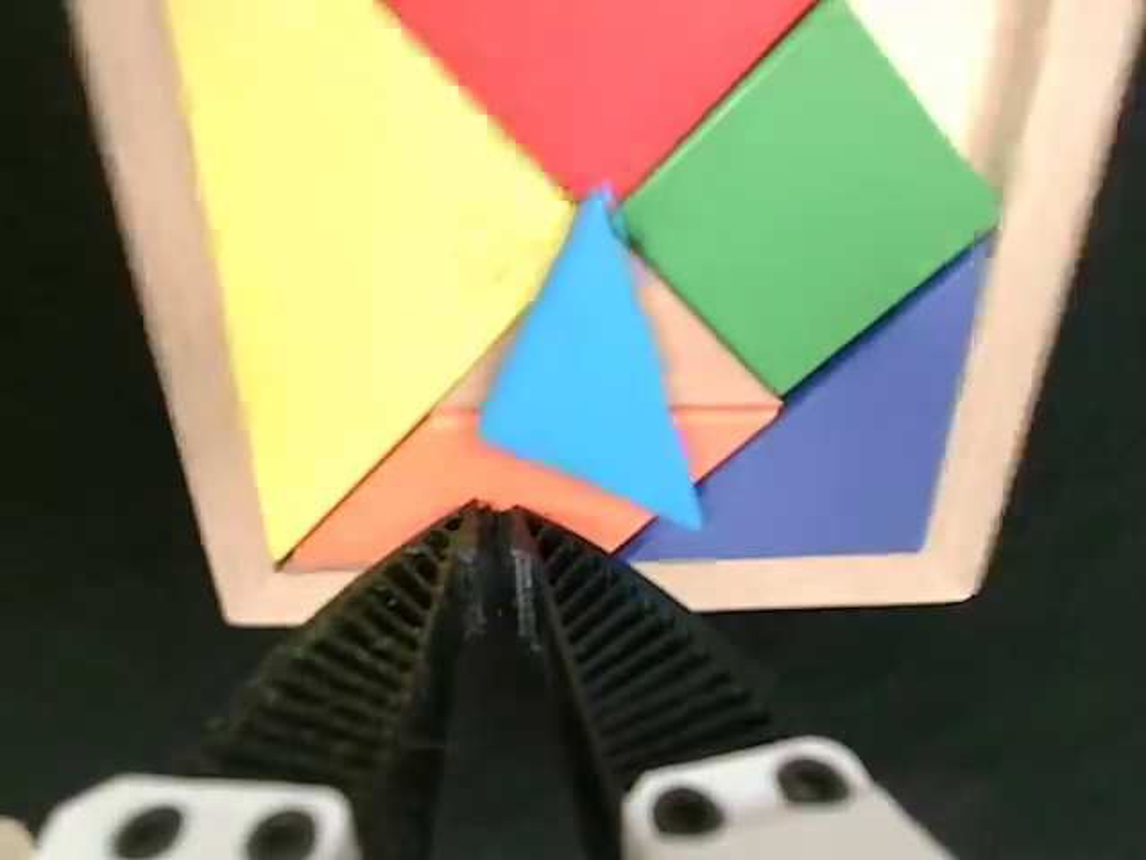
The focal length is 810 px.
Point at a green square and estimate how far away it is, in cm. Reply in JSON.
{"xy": [806, 197], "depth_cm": 10.2}
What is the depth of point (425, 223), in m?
0.103
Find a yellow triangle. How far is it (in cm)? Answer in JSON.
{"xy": [359, 232], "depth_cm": 10.4}
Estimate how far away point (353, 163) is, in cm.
10.0
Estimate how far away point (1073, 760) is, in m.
0.161
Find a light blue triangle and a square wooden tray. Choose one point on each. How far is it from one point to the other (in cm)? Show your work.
Light blue triangle: pixel (582, 377), depth ≈ 10.9 cm
Square wooden tray: pixel (160, 341), depth ≈ 10.9 cm
Offset in the image plane ≈ 5.7 cm
Depth offset = 10.9 - 10.9 = 0.0 cm
Total distance = √(offset in the image plane² + depth offset²) = √(5.7² + 0.0²) = 5.7 cm
